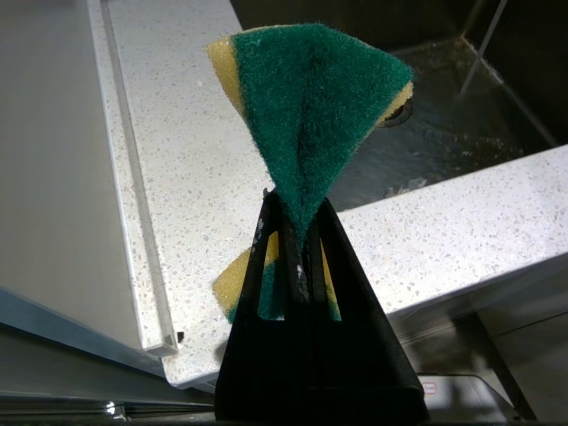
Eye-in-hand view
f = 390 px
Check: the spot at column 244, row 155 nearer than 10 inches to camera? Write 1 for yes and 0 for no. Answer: 0
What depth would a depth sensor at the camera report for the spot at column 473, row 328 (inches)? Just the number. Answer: 41
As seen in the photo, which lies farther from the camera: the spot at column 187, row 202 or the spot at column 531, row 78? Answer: spot at column 531, row 78
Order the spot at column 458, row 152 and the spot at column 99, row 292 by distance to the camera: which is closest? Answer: spot at column 99, row 292
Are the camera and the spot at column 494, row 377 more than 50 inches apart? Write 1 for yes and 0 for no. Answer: 0
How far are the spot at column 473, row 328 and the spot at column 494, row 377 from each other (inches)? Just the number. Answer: 5
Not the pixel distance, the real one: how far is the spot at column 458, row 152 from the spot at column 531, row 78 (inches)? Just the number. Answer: 7
